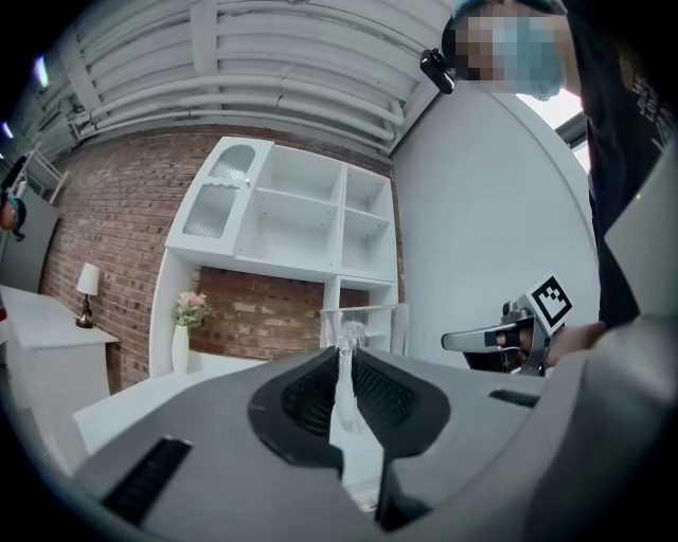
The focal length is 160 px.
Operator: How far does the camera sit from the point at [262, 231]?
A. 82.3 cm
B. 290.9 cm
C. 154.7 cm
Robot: A. 82.3 cm
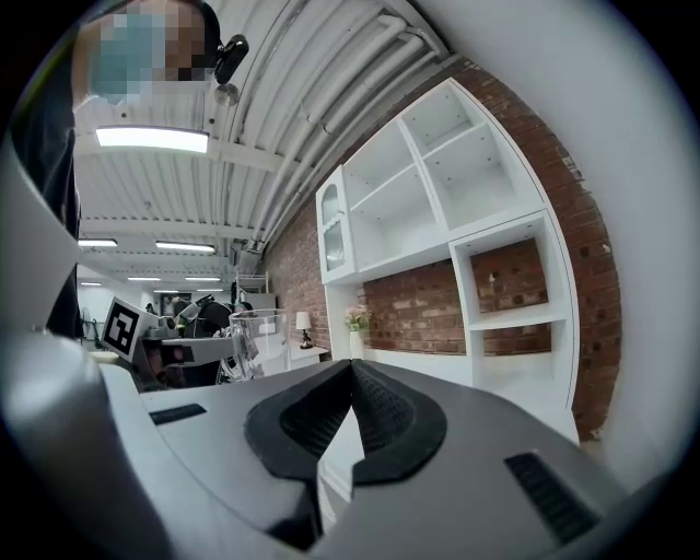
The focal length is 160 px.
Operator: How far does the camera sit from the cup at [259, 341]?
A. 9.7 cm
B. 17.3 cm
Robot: B. 17.3 cm
